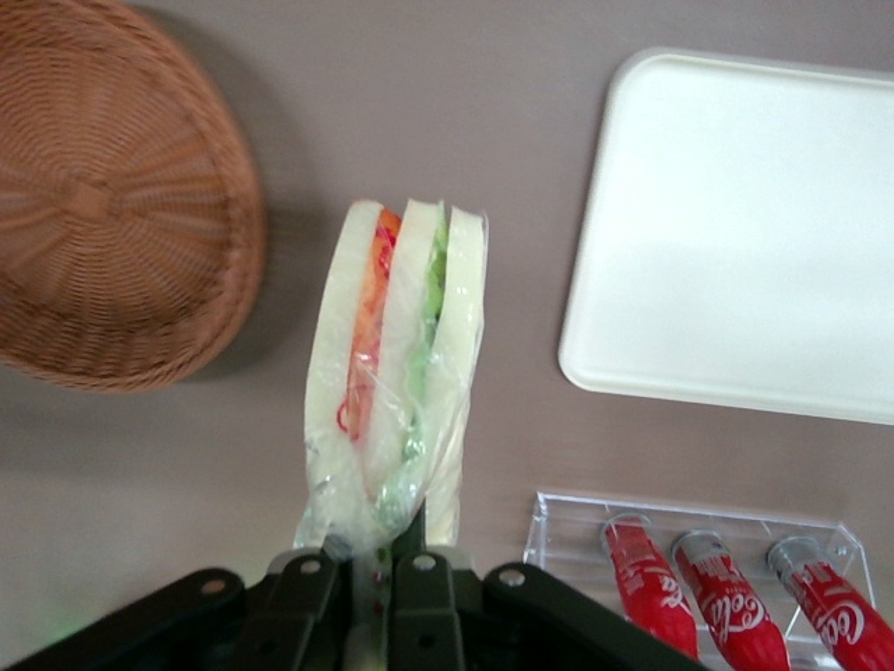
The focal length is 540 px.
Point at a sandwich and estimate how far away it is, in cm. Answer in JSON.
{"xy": [398, 379], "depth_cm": 13.3}
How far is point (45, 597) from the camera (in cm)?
60.5
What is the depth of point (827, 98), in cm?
39.5
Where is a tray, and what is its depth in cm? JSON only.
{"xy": [739, 232], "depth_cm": 43.2}
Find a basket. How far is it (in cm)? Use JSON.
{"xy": [112, 196], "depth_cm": 42.1}
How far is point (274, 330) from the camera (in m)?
0.475
